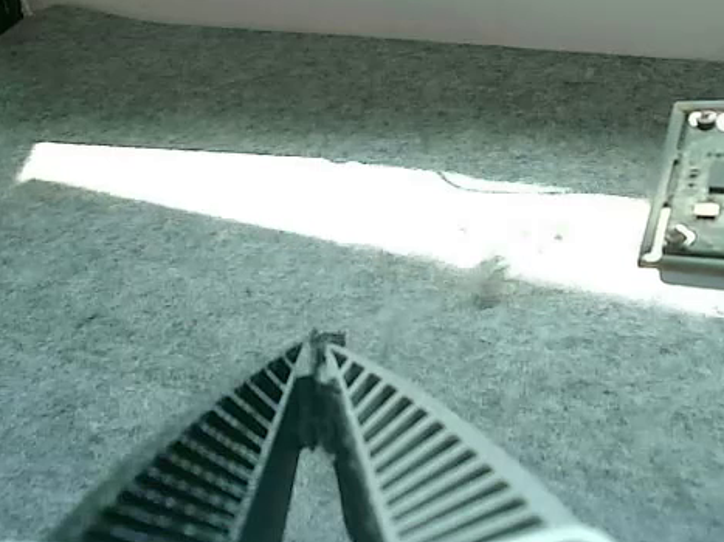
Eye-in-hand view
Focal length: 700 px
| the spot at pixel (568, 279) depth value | 28.4 cm |
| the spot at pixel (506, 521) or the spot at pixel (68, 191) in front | the spot at pixel (506, 521) |
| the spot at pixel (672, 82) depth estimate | 39.1 cm |
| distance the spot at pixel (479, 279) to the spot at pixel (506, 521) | 20.8 cm |
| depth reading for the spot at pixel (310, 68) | 44.1 cm |
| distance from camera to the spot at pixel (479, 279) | 28.8 cm |
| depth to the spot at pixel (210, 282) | 30.0 cm |
